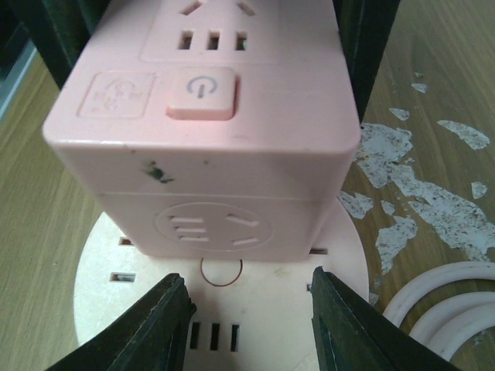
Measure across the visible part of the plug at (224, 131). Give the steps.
Physical size ≈ 5.7 cm
Edge pixels: (43, 131), (359, 131)
Apparent size = 359 − 43 = 316 px
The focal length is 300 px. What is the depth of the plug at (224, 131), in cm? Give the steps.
Depth = focal length × physical size / apparent size = 300 × 5.7 / 316 = 5.4 cm
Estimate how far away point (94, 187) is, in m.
0.06
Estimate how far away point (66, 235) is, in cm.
14.3
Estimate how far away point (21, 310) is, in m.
0.13
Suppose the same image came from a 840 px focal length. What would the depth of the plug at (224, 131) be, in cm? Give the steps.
Depth = focal length × physical size / apparent size = 840 × 5.7 / 316 = 15.2 cm
